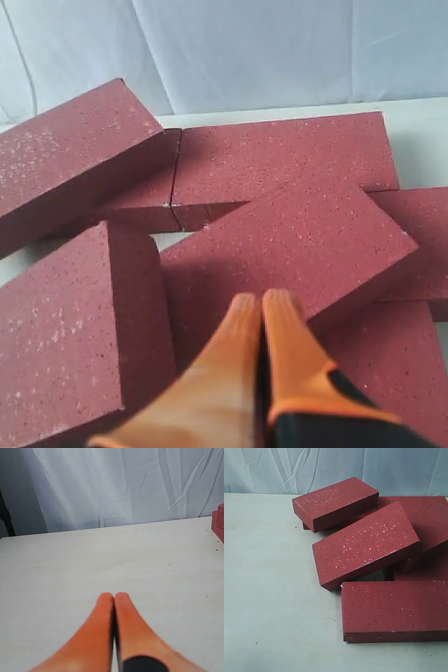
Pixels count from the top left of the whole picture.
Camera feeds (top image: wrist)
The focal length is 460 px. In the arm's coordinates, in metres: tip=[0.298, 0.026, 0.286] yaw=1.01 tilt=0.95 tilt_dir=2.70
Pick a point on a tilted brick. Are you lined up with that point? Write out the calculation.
Tilted brick: pixel (295, 242)
Spot straight below the gripper: (313, 446)
Error right in the picture ~ -0.005 m
Error up in the picture ~ 0.146 m
Picture right, in the arm's axes = (cos(yaw), sin(yaw)) = (cos(1.01), sin(1.01)) = (0.532, 0.847)
Picture up, in the arm's axes = (-sin(yaw), cos(yaw)) = (-0.847, 0.532)
Move = error right * picture right + error up * picture up = -0.005 * (0.532, 0.847) + 0.146 * (-0.847, 0.532) = (-0.126, 0.073) m
Target = tip + move = (0.298, 0.026) + (-0.126, 0.073) = (0.172, 0.099) m
Distance to move = sqrt((-0.126)**2 + 0.073**2) = 0.146 m
Lined up (within 0.02 m)? 0.146 >= 0.02, so no
